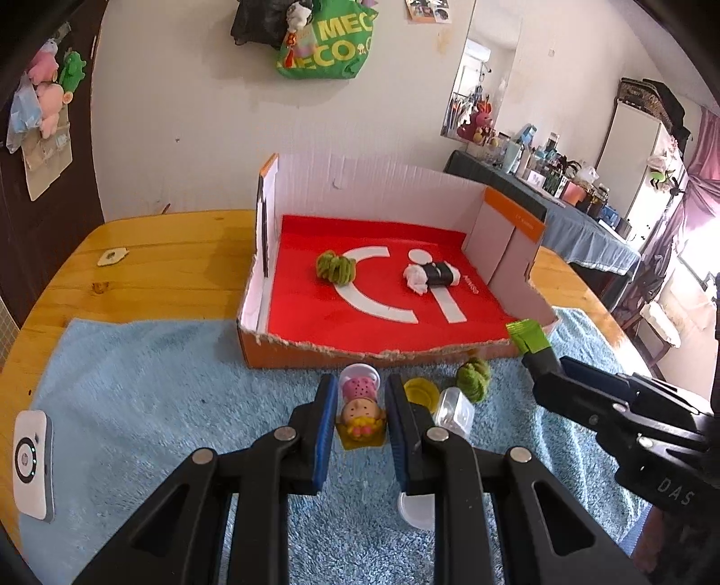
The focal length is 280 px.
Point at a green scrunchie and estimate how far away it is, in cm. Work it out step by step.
Location: (335, 269)
Edges: (316, 262), (355, 276)
Span in pixels = sqrt((355 - 316)**2 + (276 - 262)**2) = 41 px
Physical span ~ 4.2 cm
Distance from the camera = focal length * physical span / span in pixels = 280 * 4.2 / 41 = 28.7 cm
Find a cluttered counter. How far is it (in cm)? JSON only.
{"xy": [563, 189], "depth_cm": 104.4}
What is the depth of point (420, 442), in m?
0.076
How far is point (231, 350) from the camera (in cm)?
20.0
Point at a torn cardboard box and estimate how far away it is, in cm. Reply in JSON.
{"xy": [374, 198], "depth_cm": 32.2}
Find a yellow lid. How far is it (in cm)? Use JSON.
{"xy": [421, 393], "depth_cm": 19.5}
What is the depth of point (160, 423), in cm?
14.3
